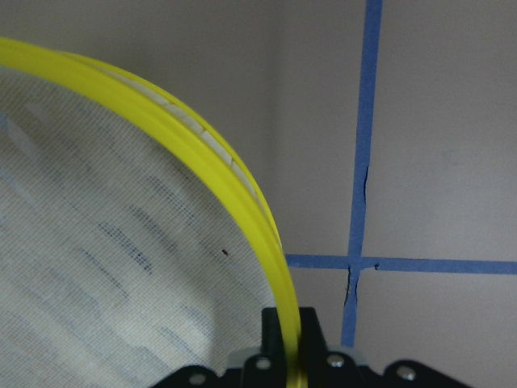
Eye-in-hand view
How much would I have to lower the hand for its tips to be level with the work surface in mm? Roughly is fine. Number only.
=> 104
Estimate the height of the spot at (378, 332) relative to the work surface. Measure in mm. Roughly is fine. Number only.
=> 0
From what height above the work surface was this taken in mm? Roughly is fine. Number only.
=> 246
